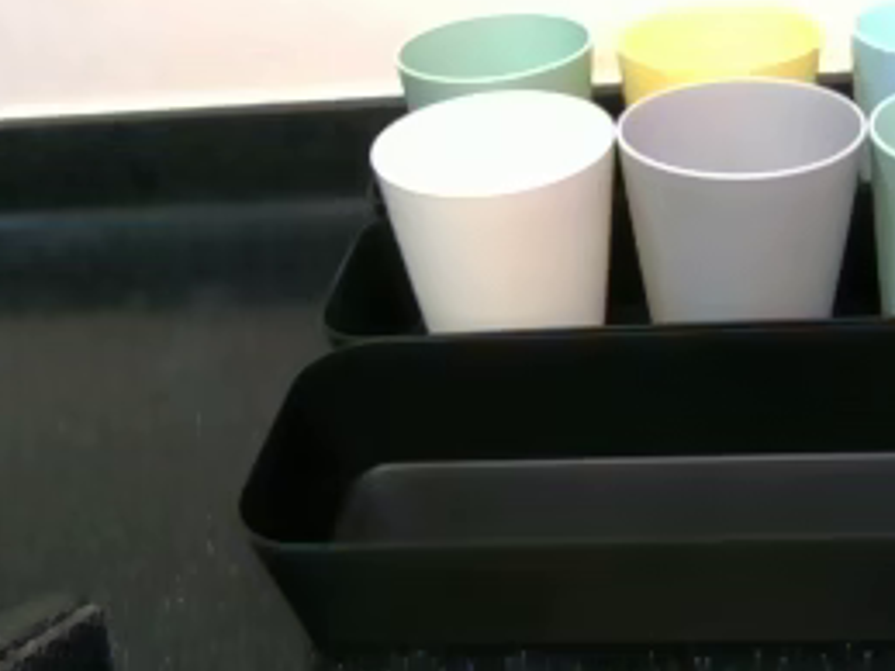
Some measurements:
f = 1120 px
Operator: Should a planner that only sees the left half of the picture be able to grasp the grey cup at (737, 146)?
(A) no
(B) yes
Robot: A
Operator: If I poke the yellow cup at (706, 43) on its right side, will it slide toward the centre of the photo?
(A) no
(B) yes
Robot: B
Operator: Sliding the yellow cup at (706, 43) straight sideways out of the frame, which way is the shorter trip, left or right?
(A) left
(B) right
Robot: B
